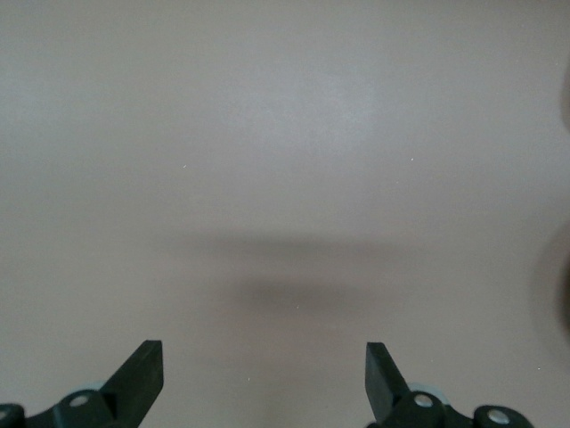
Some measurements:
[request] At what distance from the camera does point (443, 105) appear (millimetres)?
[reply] I'd estimate 487 millimetres.
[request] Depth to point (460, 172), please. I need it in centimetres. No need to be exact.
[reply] Its depth is about 50 centimetres.
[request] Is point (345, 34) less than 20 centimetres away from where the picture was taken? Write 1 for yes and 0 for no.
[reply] 0
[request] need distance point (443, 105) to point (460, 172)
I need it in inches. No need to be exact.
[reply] Roughly 4 inches in a straight line.
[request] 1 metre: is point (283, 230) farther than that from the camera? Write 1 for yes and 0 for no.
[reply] 0
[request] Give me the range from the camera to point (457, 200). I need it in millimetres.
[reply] Depth: 503 millimetres.
